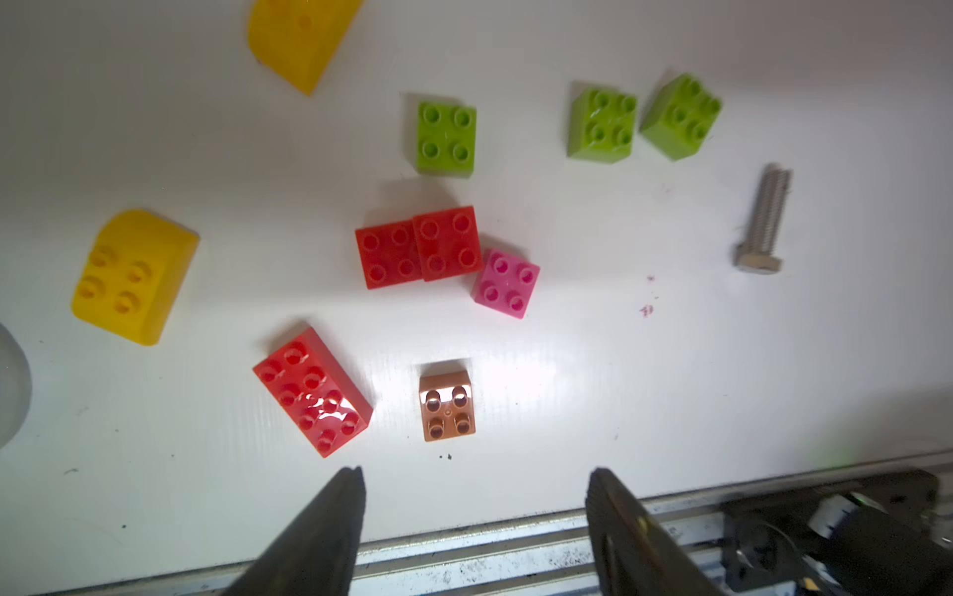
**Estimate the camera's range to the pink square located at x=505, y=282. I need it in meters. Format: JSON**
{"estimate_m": 0.189}

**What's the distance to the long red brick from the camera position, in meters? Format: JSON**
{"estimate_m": 0.182}

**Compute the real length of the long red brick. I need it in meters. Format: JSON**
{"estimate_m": 0.061}

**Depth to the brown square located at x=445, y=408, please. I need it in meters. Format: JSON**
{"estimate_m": 0.199}

